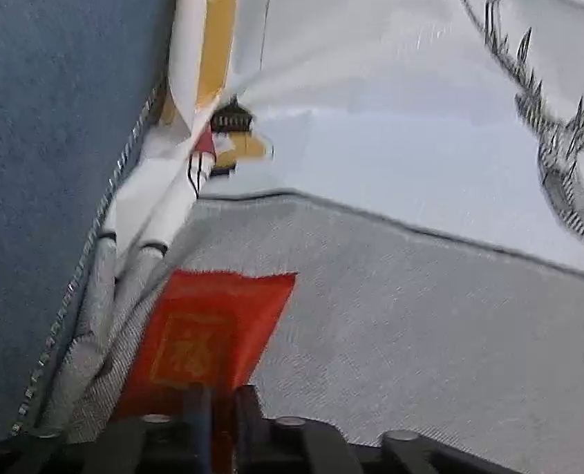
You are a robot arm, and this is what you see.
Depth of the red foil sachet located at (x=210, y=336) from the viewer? 0.155 meters.
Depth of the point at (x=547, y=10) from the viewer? 0.316 meters.
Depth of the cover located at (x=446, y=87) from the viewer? 0.329 meters.
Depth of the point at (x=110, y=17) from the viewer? 0.167 meters.
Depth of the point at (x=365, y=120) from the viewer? 0.322 meters.
